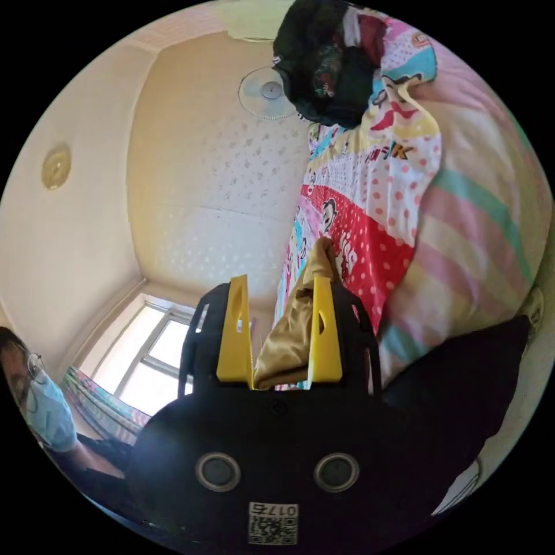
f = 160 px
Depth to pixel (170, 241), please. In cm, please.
169.2 centimetres
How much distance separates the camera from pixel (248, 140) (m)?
1.104 metres
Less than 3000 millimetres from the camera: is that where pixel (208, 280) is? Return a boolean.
true
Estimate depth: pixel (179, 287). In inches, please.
83.3 inches
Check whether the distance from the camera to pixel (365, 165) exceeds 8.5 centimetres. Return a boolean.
true
